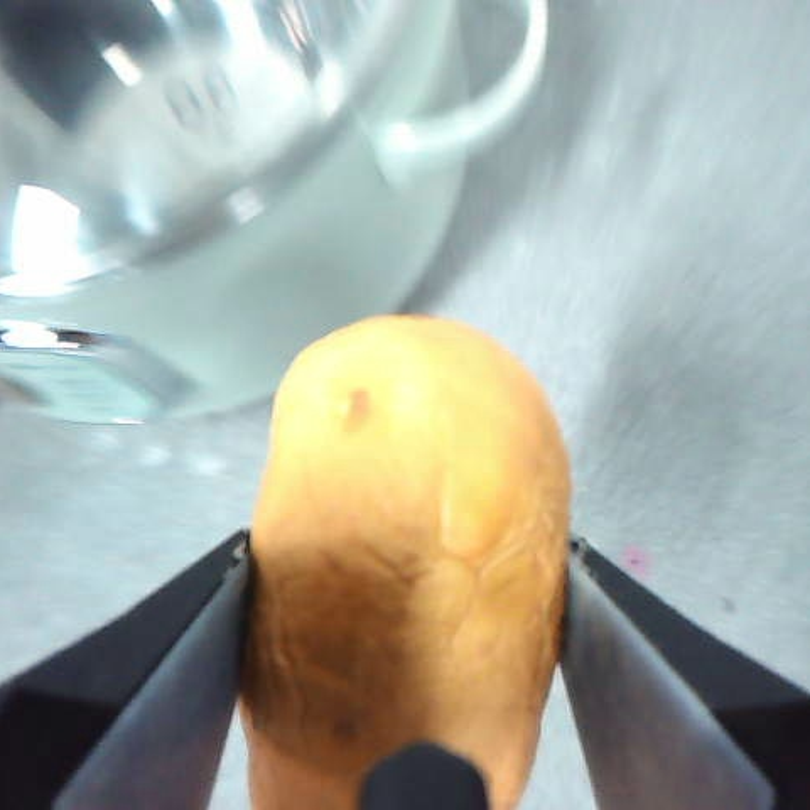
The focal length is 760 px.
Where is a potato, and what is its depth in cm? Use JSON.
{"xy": [410, 518], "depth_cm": 9.7}
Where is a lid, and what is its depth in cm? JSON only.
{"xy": [54, 139], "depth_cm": 32.6}
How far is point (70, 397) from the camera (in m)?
0.25
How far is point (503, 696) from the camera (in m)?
0.10
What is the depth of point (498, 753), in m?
0.10
